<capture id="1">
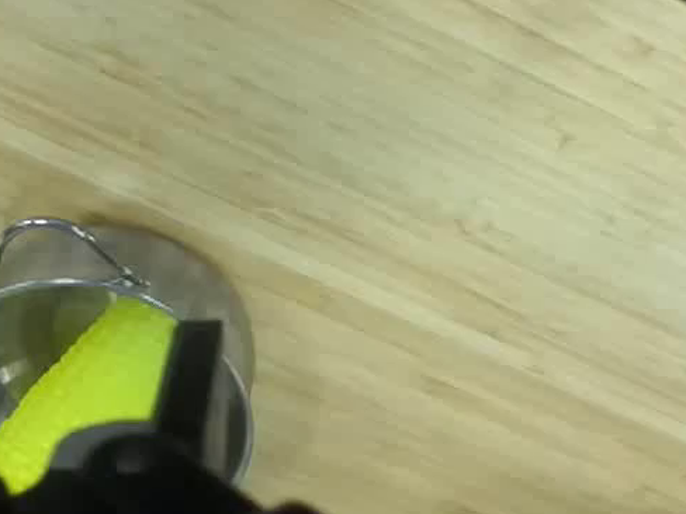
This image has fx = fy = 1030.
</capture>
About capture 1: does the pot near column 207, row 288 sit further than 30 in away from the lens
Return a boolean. false
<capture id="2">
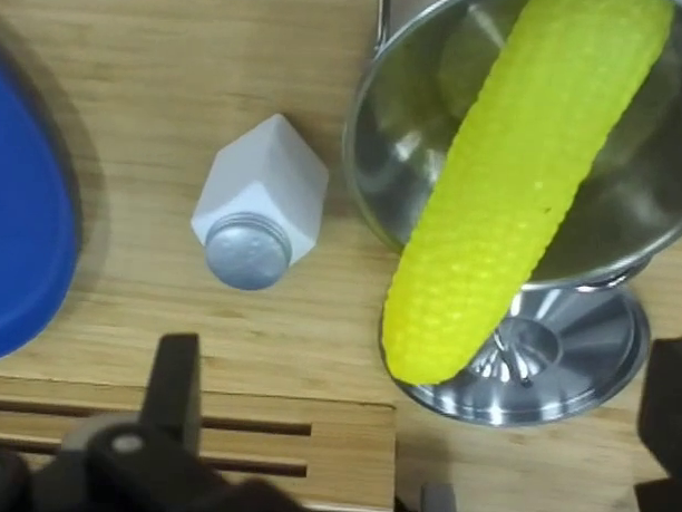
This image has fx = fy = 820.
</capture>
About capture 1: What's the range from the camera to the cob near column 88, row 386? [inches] about 14.4 in
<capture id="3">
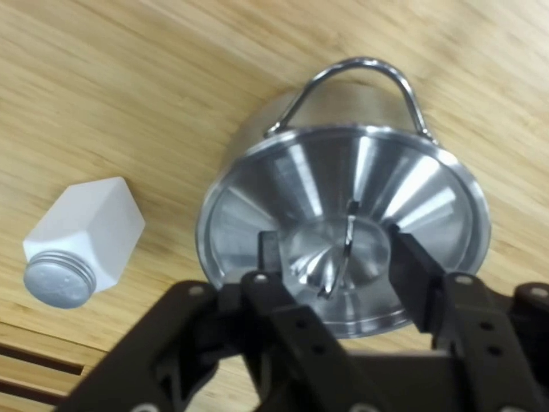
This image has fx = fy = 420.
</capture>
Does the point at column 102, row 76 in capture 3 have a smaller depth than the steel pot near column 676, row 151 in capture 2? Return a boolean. true
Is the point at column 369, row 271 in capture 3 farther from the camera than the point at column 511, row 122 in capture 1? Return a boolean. false
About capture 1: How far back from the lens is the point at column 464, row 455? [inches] about 17.6 in
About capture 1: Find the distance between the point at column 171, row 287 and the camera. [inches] about 14.2 in
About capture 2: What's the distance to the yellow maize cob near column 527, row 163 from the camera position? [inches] about 10.2 in
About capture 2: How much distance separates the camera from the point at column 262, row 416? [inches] about 17.4 in
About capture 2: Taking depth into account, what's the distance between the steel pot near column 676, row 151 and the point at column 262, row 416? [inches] about 10.0 in
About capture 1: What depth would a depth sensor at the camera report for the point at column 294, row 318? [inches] about 16.4 in
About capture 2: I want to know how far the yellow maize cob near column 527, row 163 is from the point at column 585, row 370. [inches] about 7.0 in
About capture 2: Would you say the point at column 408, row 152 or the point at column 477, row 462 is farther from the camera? the point at column 477, row 462
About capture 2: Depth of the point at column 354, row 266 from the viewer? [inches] about 15.0 in
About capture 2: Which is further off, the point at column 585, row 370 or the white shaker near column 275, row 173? the point at column 585, row 370
